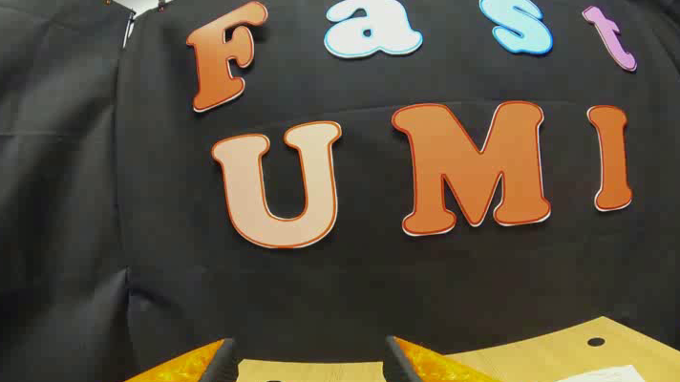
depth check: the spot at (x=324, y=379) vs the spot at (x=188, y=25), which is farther the spot at (x=188, y=25)
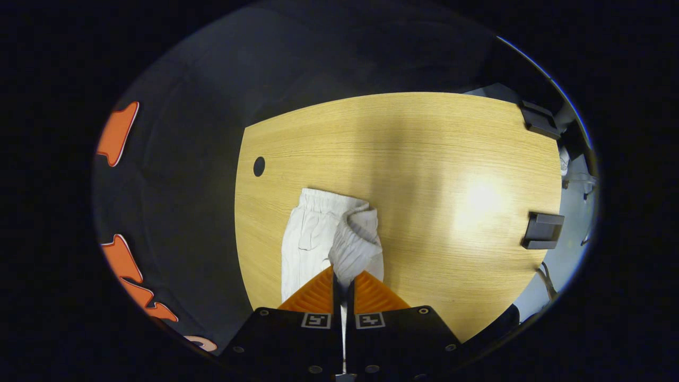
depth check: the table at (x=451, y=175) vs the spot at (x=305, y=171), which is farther the spot at (x=305, y=171)
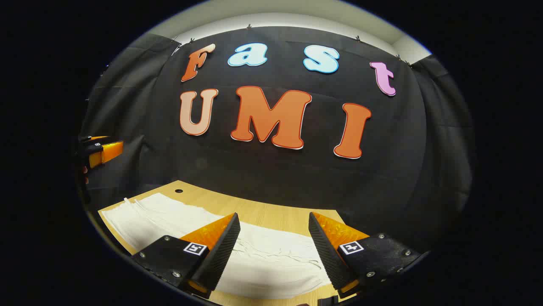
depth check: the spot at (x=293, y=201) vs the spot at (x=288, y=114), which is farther the spot at (x=293, y=201)
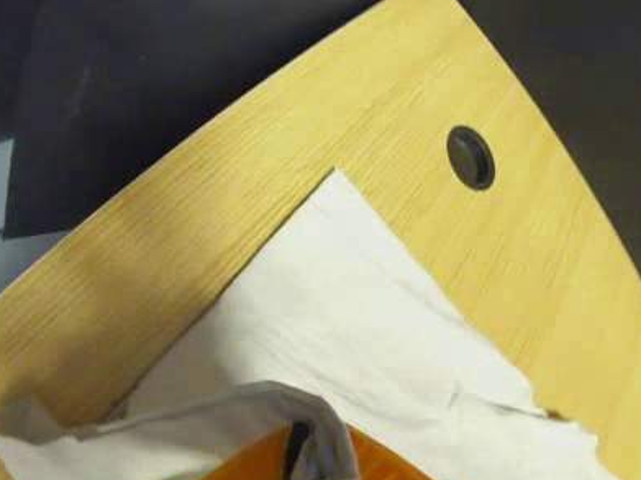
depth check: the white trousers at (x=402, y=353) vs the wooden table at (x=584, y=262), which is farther the wooden table
